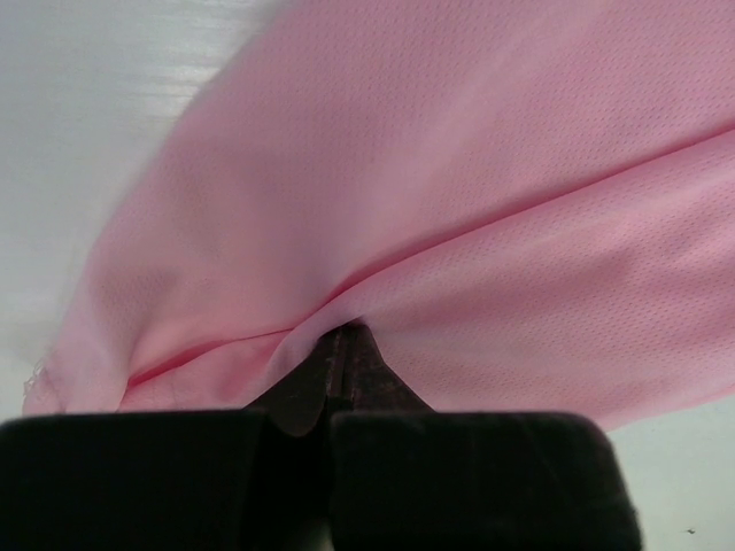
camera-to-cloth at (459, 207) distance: 12.2 centimeters
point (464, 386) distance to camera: 16.2 centimeters
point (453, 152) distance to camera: 11.2 centimeters
